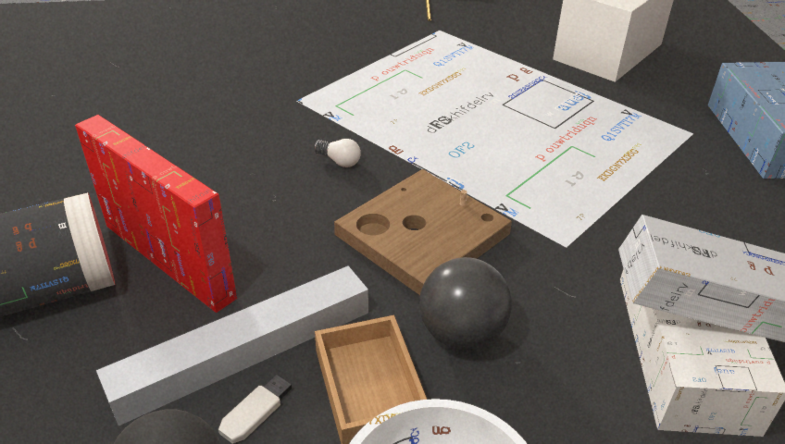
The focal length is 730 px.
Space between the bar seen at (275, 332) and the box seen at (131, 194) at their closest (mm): 26
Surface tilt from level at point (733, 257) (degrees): 15
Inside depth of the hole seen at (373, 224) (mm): 9
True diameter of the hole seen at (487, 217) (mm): 10
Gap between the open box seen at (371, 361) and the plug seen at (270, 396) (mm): 20
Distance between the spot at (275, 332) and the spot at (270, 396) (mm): 39
